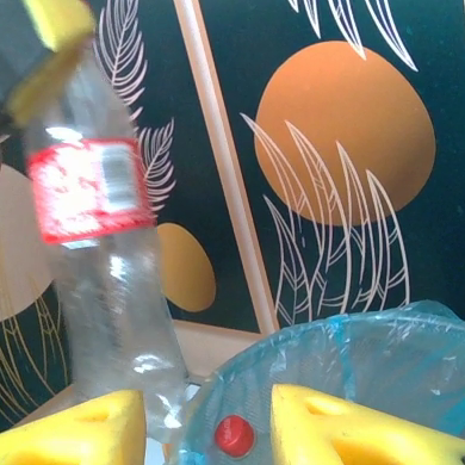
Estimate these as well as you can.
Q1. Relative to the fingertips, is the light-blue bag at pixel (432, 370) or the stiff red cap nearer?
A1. The stiff red cap.

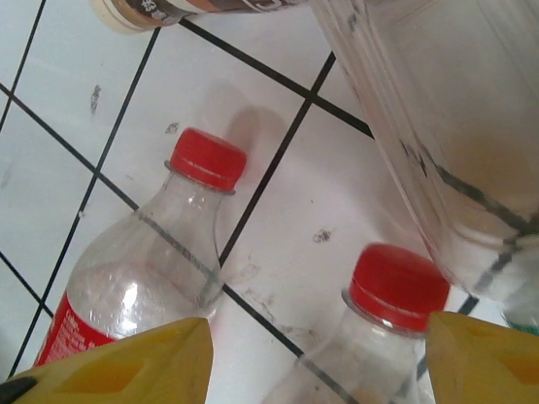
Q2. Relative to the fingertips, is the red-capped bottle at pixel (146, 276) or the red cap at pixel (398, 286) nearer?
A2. The red cap.

